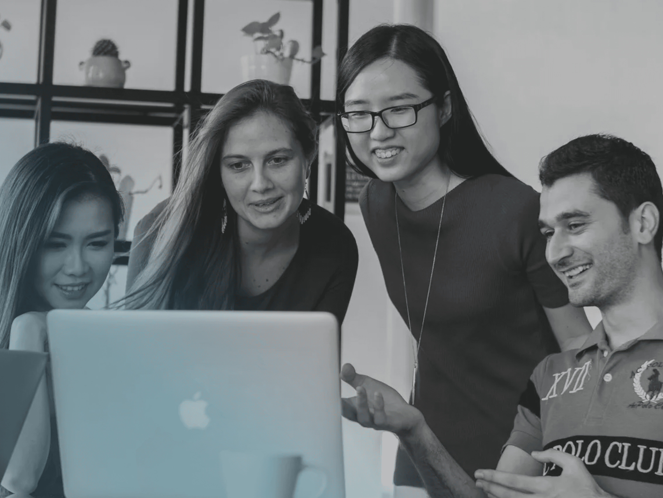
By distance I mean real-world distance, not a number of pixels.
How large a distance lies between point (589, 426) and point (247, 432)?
669 millimetres

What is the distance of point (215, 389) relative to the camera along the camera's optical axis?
3.52 feet

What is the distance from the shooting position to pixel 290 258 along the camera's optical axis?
209cm

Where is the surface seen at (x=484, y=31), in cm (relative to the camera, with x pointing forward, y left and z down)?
(345, -59, -84)

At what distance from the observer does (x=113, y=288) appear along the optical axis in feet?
10.1

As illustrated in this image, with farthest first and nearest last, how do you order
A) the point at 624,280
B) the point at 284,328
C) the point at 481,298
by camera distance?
the point at 481,298
the point at 624,280
the point at 284,328

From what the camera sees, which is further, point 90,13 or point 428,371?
point 90,13

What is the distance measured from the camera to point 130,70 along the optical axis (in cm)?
329

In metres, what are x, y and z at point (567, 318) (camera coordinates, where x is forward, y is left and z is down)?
(1.82, -0.48, 0.14)

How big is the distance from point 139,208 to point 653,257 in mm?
2050

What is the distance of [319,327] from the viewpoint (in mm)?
1049

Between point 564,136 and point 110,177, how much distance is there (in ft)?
6.62

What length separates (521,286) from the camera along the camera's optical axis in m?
1.88

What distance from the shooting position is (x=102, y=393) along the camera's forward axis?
110 cm

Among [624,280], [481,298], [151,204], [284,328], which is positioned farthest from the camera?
[151,204]

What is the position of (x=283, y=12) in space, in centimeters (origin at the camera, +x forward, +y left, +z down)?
(341, 19, -91)

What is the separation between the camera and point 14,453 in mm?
1574

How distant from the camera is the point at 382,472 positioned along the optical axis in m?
1.69

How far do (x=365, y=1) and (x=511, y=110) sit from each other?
2.30 ft

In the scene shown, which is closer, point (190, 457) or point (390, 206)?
point (190, 457)

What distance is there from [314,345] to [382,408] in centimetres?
33

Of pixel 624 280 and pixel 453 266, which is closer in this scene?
pixel 624 280

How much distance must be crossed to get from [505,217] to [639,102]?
1.92m
